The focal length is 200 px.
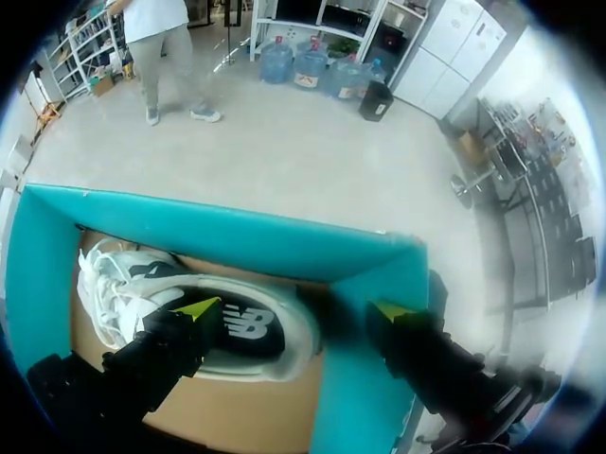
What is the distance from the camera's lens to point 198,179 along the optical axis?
1023 millimetres

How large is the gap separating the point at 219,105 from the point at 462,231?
2.262 meters

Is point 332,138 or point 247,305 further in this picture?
point 332,138

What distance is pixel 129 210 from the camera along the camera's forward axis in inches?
3.48

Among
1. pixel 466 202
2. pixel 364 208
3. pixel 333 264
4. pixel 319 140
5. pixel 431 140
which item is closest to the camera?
pixel 333 264

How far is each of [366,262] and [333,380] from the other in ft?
0.424

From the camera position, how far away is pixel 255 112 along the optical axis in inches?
50.68

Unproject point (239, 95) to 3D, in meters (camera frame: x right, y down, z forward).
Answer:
(-0.488, -1.135, 1.357)

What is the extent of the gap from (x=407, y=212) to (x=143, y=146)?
193.2 cm

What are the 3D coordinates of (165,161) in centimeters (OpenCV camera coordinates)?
(-85.1, -44.3, 103.5)

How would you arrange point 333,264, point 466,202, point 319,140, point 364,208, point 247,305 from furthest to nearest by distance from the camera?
point 466,202
point 319,140
point 364,208
point 247,305
point 333,264

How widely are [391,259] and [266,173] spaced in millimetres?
1070

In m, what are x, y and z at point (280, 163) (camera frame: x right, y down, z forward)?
(-0.097, -0.395, 1.141)

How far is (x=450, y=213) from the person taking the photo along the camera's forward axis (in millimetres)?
1294

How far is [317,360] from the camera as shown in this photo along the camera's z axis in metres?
0.194

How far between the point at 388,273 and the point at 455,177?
2.149 meters

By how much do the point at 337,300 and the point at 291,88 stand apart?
1862mm

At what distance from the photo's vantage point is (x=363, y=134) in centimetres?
137.2

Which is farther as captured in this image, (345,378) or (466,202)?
(466,202)

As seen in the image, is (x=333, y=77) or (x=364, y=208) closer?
(x=364, y=208)

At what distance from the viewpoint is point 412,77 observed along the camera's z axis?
1450 millimetres

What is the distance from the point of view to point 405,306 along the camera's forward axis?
92 millimetres

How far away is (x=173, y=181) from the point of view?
996 millimetres
